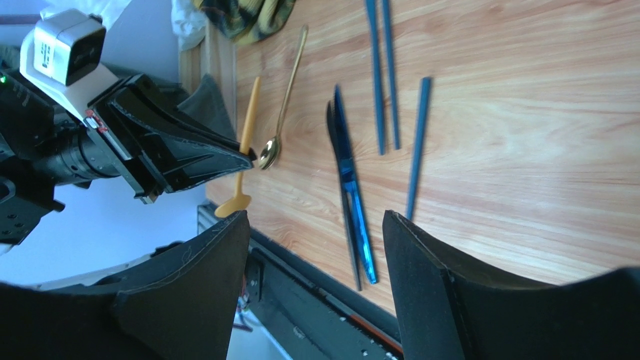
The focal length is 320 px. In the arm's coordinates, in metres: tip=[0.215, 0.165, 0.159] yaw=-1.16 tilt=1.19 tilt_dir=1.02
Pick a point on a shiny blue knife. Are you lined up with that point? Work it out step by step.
Shiny blue knife: pixel (336, 119)
Spot straight below the gripper: (483, 199)
Offset right in the image ≈ -0.164 m
Offset up in the image ≈ 0.080 m
Image right, in the arm's axes = (cos(yaw), sin(yaw)) = (cos(-1.16), sin(-1.16)) = (0.399, -0.917)
Image up, in the arm's axes = (-sin(yaw), cos(yaw)) = (0.917, 0.399)
Move = offset right × image right + offset up × image up = -0.164 × (0.399, -0.917) + 0.080 × (0.917, 0.399) = (0.008, 0.182) m
Goal = tip + move = (0.215, 0.165) + (0.008, 0.182) = (0.223, 0.347) m
Distance to move = √(0.008² + 0.182²) = 0.182 m
Lined up (within 0.02 m)? 0.182 ≥ 0.02, so no
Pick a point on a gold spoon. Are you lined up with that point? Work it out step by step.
Gold spoon: pixel (270, 153)
Spot straight below the gripper: (483, 199)
Offset right in the image ≈ -0.314 m
Offset up in the image ≈ 0.051 m
Image right, in the arm's axes = (cos(yaw), sin(yaw)) = (cos(-1.16), sin(-1.16)) = (0.399, -0.917)
Image up, in the arm's axes = (-sin(yaw), cos(yaw)) = (0.917, 0.399)
Move = offset right × image right + offset up × image up = -0.314 × (0.399, -0.917) + 0.051 × (0.917, 0.399) = (-0.079, 0.308) m
Goal = tip + move = (0.215, 0.165) + (-0.079, 0.308) = (0.136, 0.473) m
Distance to move = √((-0.079)² + 0.308²) = 0.318 m
Lined up (within 0.02 m)? 0.318 ≥ 0.02, so no
